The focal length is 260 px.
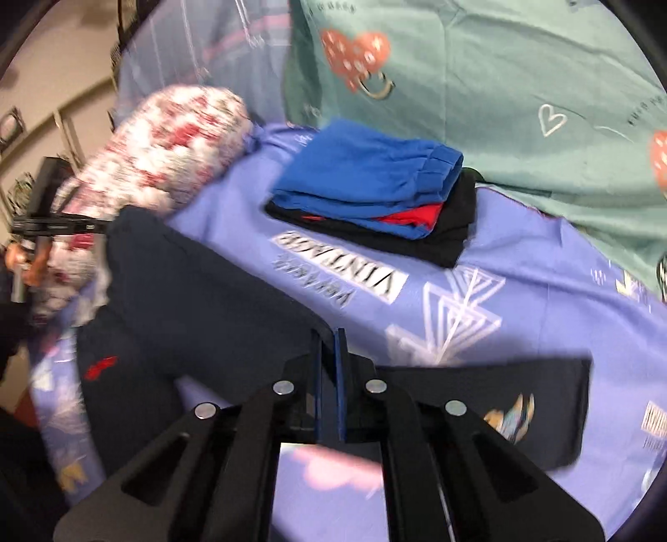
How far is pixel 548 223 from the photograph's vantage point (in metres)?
0.26

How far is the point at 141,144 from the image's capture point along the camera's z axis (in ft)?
1.22

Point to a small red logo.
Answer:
[97, 367]

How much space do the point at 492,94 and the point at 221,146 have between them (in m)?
0.49

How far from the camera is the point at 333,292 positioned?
0.27 meters

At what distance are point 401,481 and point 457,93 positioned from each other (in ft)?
1.39

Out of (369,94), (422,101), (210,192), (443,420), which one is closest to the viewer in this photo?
(443,420)

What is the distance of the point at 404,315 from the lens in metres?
0.24

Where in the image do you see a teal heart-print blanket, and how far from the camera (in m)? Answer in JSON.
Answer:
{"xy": [520, 104], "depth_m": 0.220}

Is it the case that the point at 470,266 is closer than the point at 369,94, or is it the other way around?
the point at 470,266

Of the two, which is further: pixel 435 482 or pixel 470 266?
pixel 470 266

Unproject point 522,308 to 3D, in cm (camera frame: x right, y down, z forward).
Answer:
(20.3, 3.8, 21.4)

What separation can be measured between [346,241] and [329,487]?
0.26 meters

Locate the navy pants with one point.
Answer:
(187,292)

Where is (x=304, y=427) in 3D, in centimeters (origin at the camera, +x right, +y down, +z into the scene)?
(-0.7, 4.5, 6.5)

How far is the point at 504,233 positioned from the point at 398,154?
6.59 inches

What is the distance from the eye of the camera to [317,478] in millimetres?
161

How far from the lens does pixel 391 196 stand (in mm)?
252

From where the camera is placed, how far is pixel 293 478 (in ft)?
0.53

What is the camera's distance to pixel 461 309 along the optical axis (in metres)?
0.23
